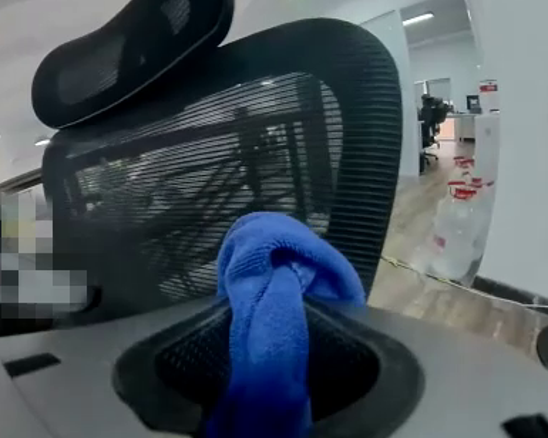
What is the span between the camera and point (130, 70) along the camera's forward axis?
173mm

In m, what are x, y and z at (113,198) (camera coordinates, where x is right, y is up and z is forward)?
(-0.207, 0.022, 0.238)

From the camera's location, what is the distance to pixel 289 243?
0.308 ft

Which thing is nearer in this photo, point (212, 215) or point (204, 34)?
point (204, 34)

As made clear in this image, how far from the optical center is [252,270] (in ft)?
0.299

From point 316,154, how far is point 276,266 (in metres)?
0.095

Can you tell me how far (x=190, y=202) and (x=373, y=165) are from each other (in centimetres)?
16.8

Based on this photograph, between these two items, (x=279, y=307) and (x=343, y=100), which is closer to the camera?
(x=279, y=307)

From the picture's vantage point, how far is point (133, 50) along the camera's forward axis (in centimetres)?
16.5

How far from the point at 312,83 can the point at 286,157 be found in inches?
2.40

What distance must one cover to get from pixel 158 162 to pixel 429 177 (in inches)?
135.11

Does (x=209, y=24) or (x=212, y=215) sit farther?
(x=212, y=215)

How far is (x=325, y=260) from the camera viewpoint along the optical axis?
9.7cm

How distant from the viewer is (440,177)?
2582 mm

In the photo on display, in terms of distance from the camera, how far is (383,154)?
122 mm

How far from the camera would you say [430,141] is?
318.0 cm

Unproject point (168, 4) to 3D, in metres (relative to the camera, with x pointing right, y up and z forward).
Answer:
(-0.092, 0.182, 0.120)
